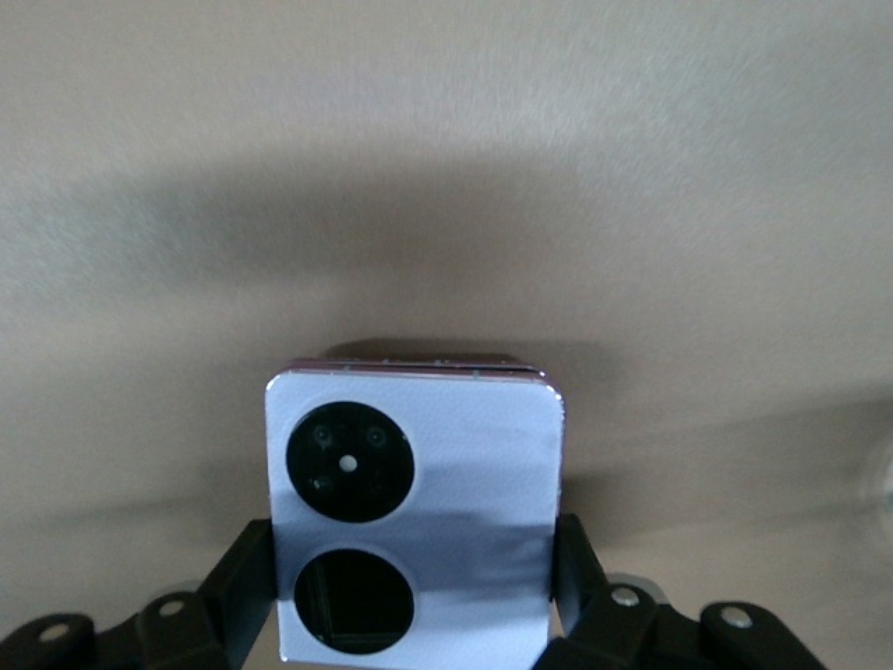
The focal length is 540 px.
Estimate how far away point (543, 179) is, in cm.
13.6
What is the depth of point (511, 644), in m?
0.137
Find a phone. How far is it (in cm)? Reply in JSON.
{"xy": [416, 468], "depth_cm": 12.9}
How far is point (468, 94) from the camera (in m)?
0.131
